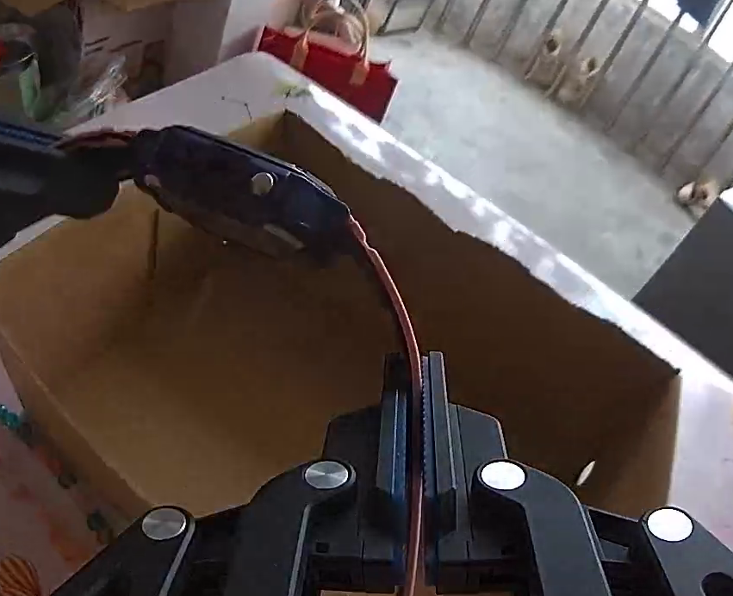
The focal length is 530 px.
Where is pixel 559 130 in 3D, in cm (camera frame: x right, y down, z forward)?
(78.7, -67.8, 197.1)

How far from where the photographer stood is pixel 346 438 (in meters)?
0.089

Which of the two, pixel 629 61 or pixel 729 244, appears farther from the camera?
pixel 629 61

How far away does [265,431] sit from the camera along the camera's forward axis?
0.299 m

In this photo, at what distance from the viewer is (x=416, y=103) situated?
1719 mm

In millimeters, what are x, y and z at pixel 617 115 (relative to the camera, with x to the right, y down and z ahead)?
(1083, -775, 1995)

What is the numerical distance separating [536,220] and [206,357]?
137.4 cm

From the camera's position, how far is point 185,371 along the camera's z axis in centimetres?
30.5

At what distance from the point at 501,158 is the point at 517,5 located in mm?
882

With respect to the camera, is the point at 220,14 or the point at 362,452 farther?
the point at 220,14

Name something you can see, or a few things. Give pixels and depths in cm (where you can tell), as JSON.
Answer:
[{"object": "strap", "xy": [400, 314]}, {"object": "box", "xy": [133, 366], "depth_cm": 29.5}]

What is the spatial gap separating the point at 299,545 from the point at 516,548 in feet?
0.094

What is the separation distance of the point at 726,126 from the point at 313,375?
2.116 meters

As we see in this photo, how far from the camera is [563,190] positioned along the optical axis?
1.678m

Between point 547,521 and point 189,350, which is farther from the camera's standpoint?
point 189,350

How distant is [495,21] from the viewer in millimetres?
2081

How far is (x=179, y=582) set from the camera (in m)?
0.058

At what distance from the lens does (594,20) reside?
1820mm
